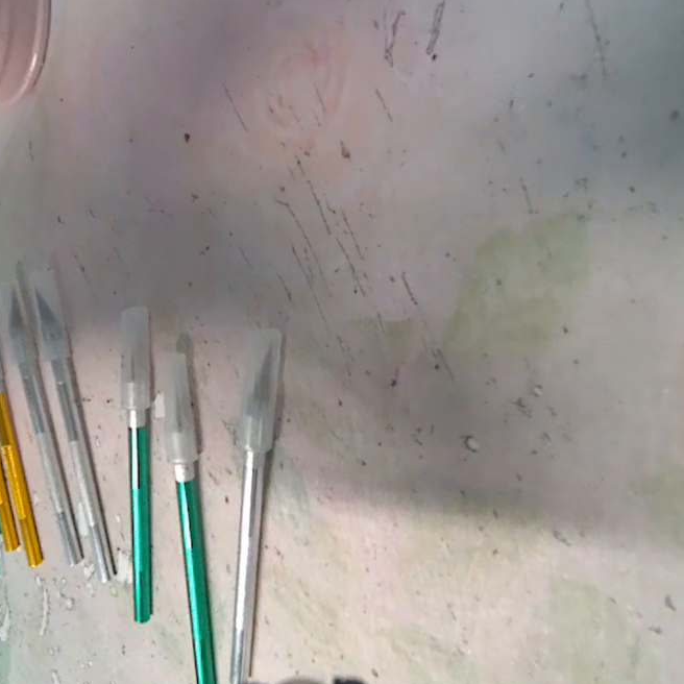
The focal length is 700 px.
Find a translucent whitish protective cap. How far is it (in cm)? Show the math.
Location: (266, 347)
Edges: (255, 451), (267, 330)
Size in pixels = √((267 − 255)² + (451 − 330)²) = 122 px
Physical size ≈ 4.1 cm
Depth = focal length × physical size ÷ size in pixels = 700 × 4.1 ÷ 122 = 23.5 cm
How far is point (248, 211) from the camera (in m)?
0.246
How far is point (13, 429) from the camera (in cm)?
39.7
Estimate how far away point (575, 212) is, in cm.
17.1
